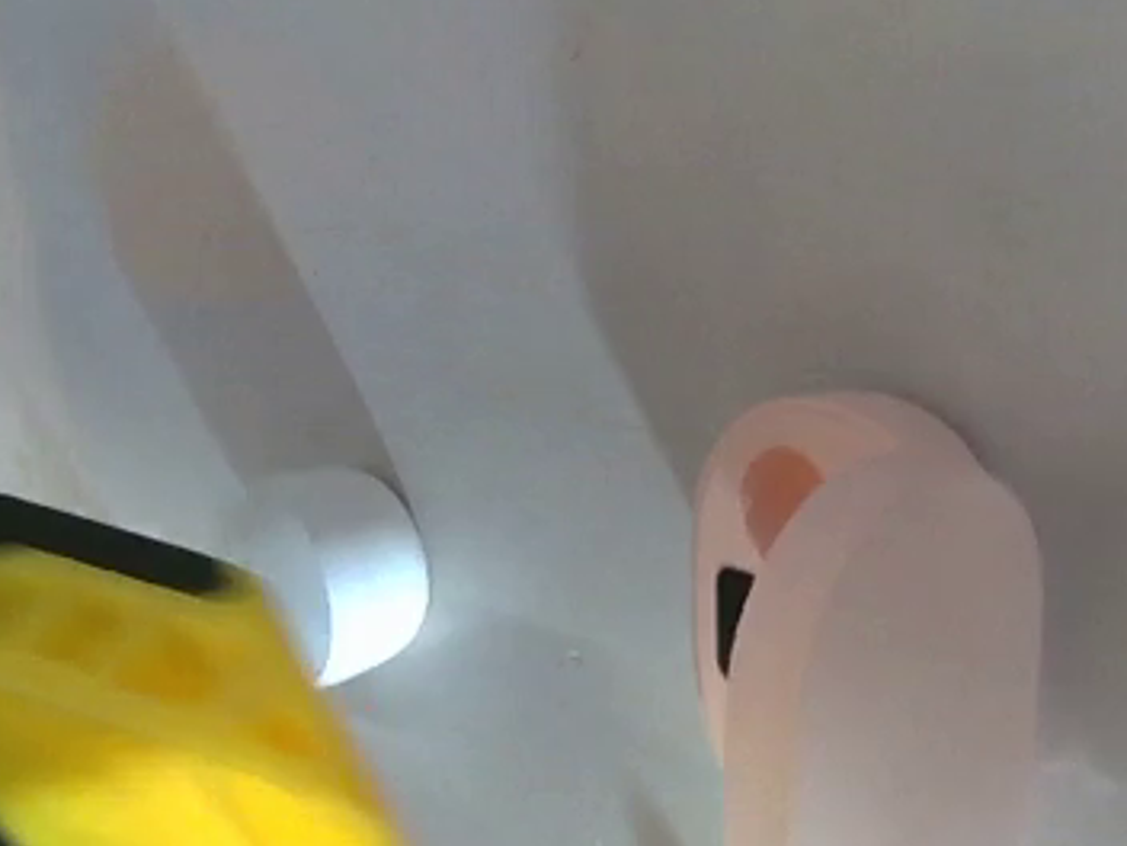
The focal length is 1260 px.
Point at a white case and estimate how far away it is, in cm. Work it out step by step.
Pixel: (337, 572)
Edge pixels: (278, 474), (401, 650)
Size in pixels = √((401 - 278)² + (650 - 474)²) = 215 px
Real size ≈ 4.0 cm
Distance from the camera = focal length · real size / size in pixels = 1260 · 4.0 / 215 = 23.4 cm
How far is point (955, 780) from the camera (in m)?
0.124
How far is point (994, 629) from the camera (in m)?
0.123
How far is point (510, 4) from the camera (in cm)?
18.2
